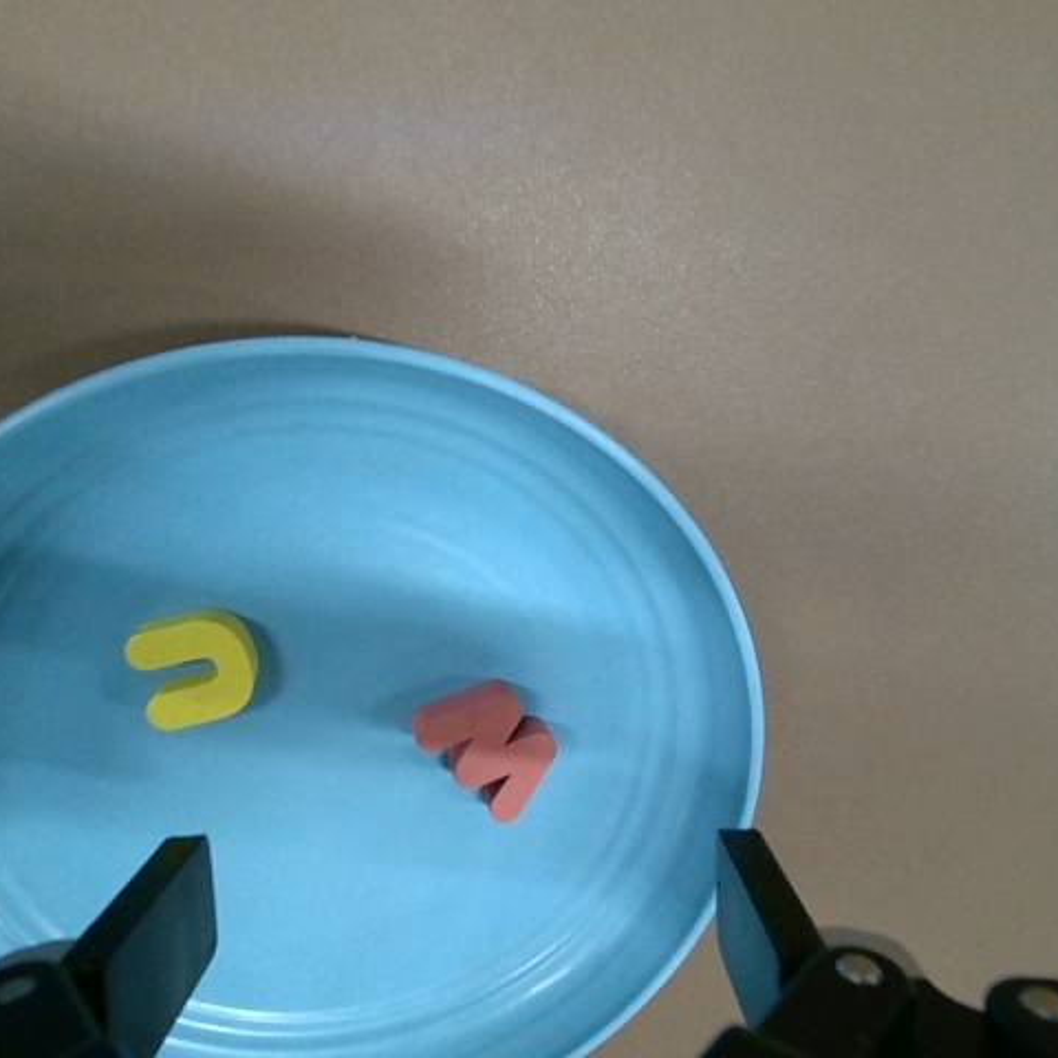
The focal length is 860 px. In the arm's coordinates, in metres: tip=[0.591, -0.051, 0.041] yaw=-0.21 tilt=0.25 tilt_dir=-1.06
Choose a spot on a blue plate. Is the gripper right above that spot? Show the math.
Blue plate: pixel (417, 530)
Where the gripper would land: (449, 747)
Gap right in the picture ≈ -0.005 m
Gap up in the picture ≈ 0.051 m
Picture right, in the arm's axes = (cos(yaw), sin(yaw)) = (cos(-0.21), sin(-0.21)) = (0.978, -0.208)
Picture up, in the arm's axes = (-sin(yaw), cos(yaw)) = (0.208, 0.978)
Move = gap right × picture right + gap up × picture up = -0.005 × (0.978, -0.208) + 0.051 × (0.208, 0.978) = (0.006, 0.051) m
Target = tip + move = (0.591, -0.051) + (0.006, 0.051) = (0.597, 0.000) m
Length of the move = √(0.006² + 0.051²) = 0.051 m
Lined up (within 0.02 m)? 0.051 ≥ 0.02, so no
